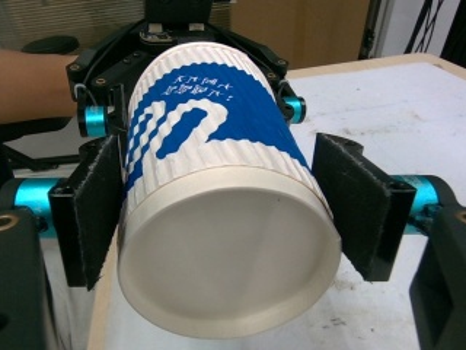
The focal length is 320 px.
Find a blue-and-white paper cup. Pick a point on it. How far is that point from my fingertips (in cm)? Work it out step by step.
Where the fingertips would meet: pixel (217, 192), depth ~ 11.2 cm
Blue-and-white paper cup: pixel (229, 239), depth ~ 7.6 cm
Ahead = object depth - fingertip depth = 7.6 - 11.2 = -3.6 cm
Right of the fingertips ~ 0.0 cm
Down from the fingertips ~ 0.9 cm
Distance = sqrt(ahead**2 + right**2 + down**2) = sqrt((-3.6)**2 + 0.0**2 + 0.9**2) = 3.7 cm
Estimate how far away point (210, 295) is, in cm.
8.6
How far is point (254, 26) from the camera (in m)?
1.743
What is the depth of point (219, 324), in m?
0.091
